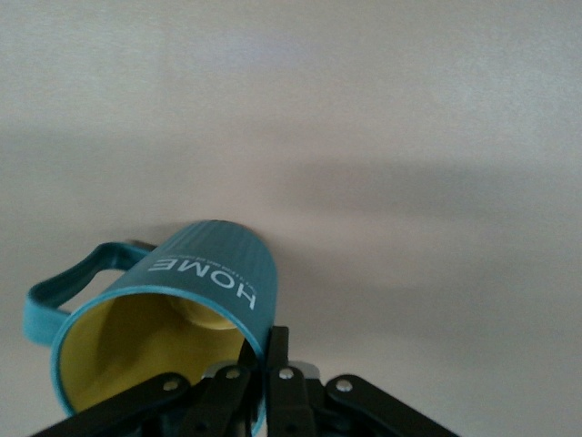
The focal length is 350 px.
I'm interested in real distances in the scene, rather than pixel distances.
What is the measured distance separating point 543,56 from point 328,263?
0.162 metres

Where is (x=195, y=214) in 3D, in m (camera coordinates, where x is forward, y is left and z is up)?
(0.209, 0.058, 0.003)

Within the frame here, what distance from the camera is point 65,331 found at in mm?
129

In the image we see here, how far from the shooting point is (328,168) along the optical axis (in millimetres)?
202

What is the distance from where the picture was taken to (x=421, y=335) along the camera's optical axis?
0.233 meters

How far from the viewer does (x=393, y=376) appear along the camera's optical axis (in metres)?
0.242

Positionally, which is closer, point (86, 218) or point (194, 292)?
point (194, 292)

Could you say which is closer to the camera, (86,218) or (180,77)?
(180,77)

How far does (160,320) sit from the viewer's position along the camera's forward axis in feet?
0.684

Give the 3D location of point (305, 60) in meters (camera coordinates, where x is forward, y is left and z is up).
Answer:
(0.186, -0.006, 0.084)

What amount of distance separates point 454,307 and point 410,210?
73 mm

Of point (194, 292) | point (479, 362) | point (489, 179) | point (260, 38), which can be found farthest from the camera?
point (479, 362)

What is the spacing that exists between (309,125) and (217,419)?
0.151 m

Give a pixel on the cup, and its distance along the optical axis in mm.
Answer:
[205, 278], 138 mm

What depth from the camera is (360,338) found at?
0.766ft

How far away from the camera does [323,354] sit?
9.33 inches

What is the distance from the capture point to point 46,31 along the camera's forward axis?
181mm

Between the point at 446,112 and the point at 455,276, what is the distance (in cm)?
10.0
